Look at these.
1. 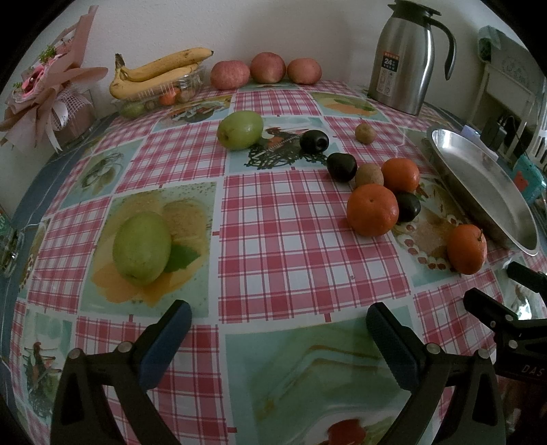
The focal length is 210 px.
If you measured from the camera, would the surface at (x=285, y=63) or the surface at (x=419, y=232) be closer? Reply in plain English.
Should be the surface at (x=419, y=232).

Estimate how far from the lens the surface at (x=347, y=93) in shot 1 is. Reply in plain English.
Maybe 32.6 centimetres.

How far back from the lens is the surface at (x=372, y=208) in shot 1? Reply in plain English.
It's 12.1 centimetres away.

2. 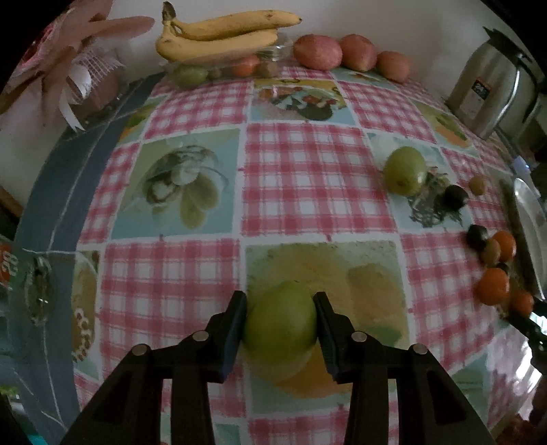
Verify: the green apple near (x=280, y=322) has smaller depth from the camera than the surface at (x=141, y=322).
Yes.

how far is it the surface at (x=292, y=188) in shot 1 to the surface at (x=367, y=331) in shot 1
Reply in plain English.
Best guess: 11.9 centimetres.

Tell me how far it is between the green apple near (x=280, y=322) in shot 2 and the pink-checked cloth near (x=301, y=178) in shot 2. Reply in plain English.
It's about 11.7 centimetres.

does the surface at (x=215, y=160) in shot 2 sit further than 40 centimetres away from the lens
No.

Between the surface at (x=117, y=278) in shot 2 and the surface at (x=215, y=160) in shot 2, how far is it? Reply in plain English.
roughly 13.0 centimetres

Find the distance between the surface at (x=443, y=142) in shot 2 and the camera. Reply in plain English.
The camera is 19.9 centimetres from the surface at (x=443, y=142) in shot 2.

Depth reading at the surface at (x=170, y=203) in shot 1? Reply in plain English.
Its depth is about 15.7 centimetres.

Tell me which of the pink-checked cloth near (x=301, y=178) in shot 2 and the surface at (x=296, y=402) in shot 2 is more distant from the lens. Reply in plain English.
That's the pink-checked cloth near (x=301, y=178) in shot 2.

